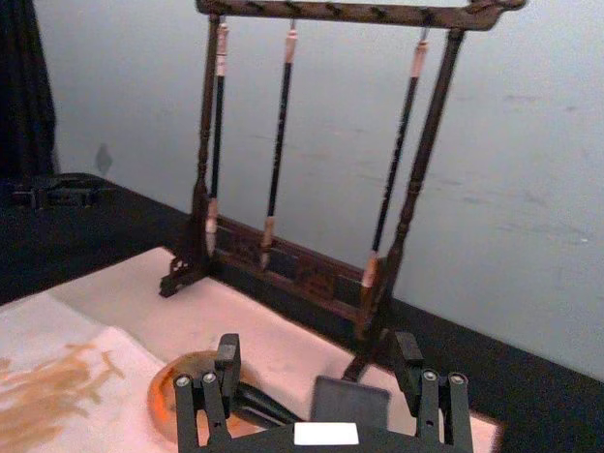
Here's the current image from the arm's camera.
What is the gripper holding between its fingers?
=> Nothing
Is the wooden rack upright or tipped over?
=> Upright
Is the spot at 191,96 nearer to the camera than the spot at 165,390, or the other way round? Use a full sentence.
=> In this photo, of the spot at 165,390 and the spot at 191,96, the one closer to the camera is the spot at 165,390.
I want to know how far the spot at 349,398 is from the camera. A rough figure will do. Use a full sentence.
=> From the lens, the spot at 349,398 is about 30 centimeters away.
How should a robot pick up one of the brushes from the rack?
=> Grip the handle gently and unhook it
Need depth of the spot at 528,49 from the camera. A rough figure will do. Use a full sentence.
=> The z-distance from the camera to the spot at 528,49 is 39 centimeters.
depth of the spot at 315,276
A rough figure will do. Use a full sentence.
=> The spot at 315,276 appears at a camera distance of 42 centimeters.
